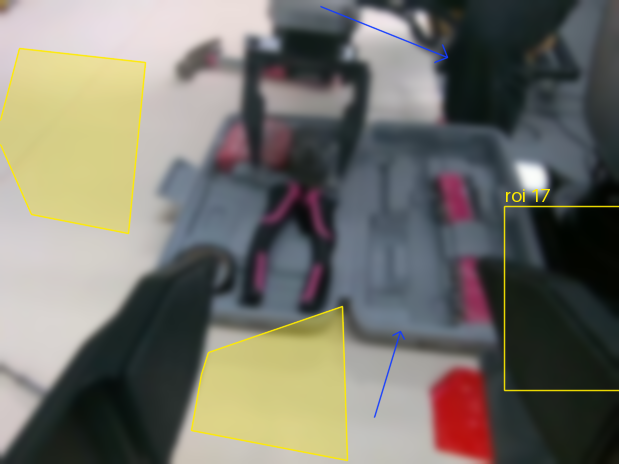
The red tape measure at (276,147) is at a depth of 0.32 m.
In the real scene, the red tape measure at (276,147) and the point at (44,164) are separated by 0.22 m, point to point.
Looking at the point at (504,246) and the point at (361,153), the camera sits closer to the point at (504,246).
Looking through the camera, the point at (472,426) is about 0.20 m away.
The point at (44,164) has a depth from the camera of 0.34 m.
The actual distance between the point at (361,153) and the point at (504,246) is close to 0.13 m.
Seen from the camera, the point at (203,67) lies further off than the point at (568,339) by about 0.37 m.
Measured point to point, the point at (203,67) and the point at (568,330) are 0.46 m apart.
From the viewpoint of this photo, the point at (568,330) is 0.07 m away.
